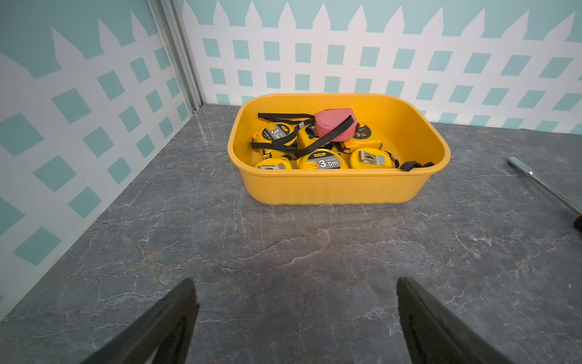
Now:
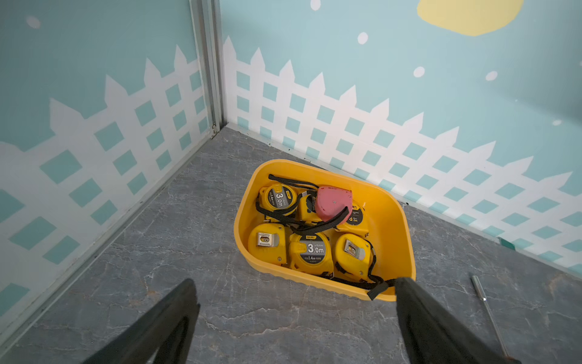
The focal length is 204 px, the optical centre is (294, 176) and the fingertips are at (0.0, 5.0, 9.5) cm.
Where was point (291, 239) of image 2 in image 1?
[299, 162]
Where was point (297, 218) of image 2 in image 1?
[300, 147]
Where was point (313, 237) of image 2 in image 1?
[322, 154]
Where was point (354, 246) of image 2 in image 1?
[370, 155]
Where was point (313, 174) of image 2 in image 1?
[305, 102]
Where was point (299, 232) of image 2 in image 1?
[305, 152]
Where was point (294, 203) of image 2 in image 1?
[292, 133]
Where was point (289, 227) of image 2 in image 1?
[294, 157]
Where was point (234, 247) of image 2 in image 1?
[238, 192]
